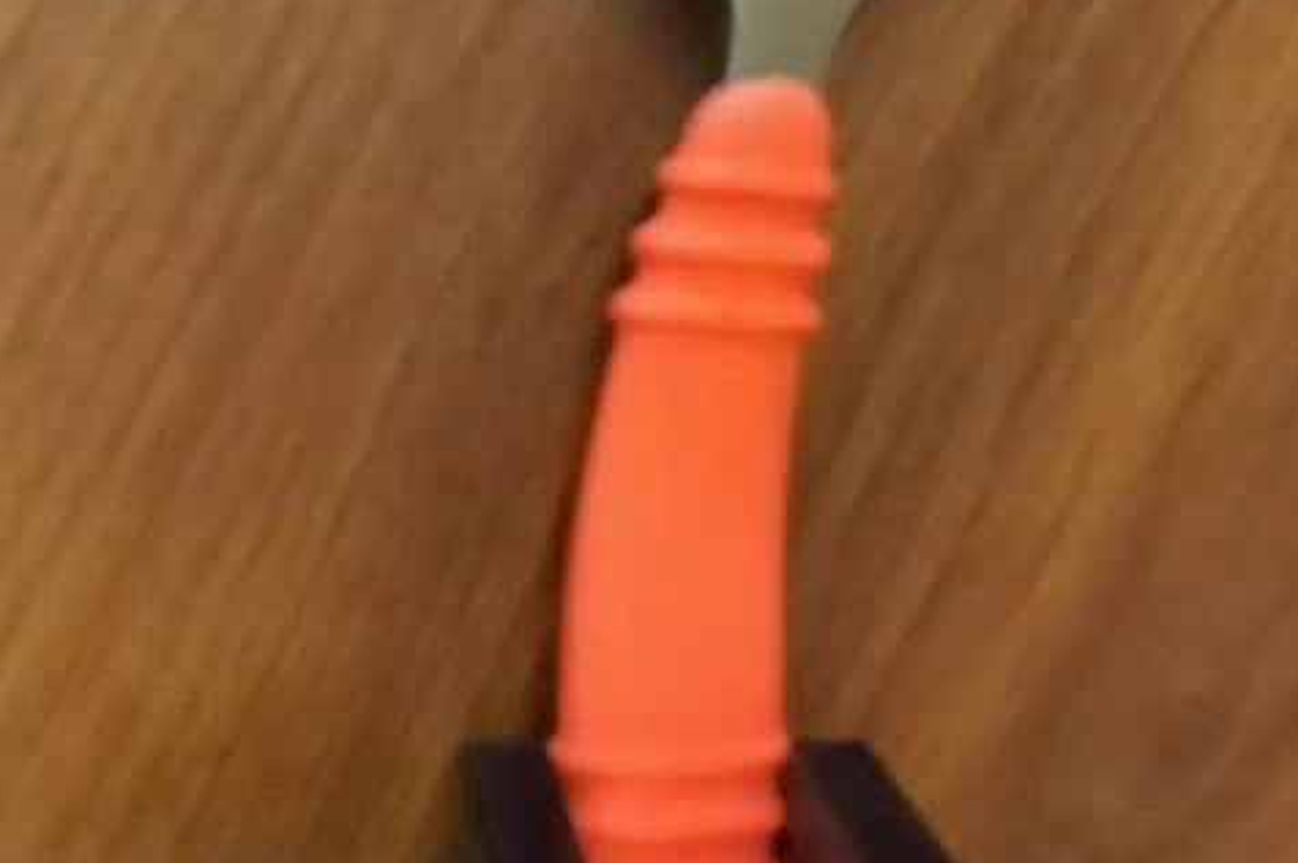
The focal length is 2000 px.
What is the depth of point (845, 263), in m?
0.17
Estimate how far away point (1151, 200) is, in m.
0.17
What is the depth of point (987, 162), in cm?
16.7
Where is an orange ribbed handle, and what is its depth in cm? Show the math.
Pixel: (670, 651)
Opposite edges: (568, 581), (783, 598)
Apparent span = sqrt((783 - 568)^2 + (598 - 581)^2) = 216 px
Physical span ≈ 1.8 cm
Distance from the camera = focal length * physical span / apparent span = 2000 * 1.8 / 216 = 16.7 cm
